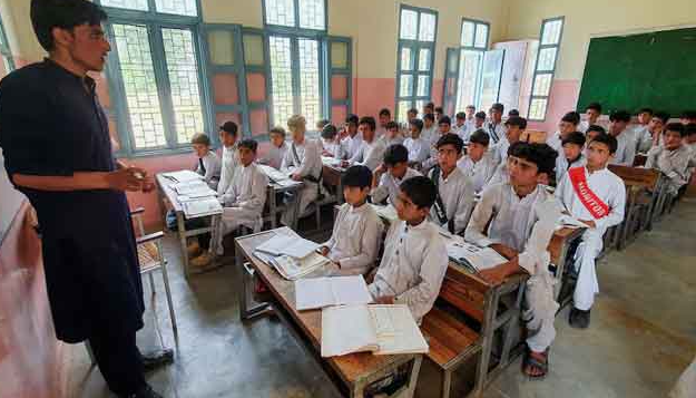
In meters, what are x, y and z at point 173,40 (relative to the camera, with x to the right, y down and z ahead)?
(-2.28, -2.06, 4.24)

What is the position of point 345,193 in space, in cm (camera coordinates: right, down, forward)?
(-2, -4, 207)

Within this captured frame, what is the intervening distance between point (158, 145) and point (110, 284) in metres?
3.49

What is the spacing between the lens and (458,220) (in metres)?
2.70

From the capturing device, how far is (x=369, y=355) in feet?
4.04

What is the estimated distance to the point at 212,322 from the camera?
254 centimetres

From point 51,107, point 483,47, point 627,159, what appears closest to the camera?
point 51,107

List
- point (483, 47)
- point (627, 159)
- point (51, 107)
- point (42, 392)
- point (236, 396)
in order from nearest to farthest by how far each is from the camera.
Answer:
point (51, 107) < point (42, 392) < point (236, 396) < point (627, 159) < point (483, 47)

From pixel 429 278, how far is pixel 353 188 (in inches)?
27.3

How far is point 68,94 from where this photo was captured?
1.25 meters

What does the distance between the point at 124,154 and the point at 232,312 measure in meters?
2.83

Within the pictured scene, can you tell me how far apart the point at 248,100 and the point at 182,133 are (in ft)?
3.47

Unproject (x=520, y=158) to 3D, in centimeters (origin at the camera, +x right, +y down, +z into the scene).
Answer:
(105, -25, 207)

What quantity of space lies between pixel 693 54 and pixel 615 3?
1632 millimetres

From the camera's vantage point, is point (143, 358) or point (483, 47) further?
point (483, 47)

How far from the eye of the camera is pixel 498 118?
6070mm

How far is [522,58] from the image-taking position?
748 cm

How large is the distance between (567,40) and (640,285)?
6062 millimetres

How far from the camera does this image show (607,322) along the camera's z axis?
103 inches

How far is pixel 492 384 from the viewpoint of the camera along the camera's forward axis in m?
2.04

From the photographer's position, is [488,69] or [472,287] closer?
[472,287]

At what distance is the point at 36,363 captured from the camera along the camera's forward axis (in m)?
1.50

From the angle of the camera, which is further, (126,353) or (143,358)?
(143,358)
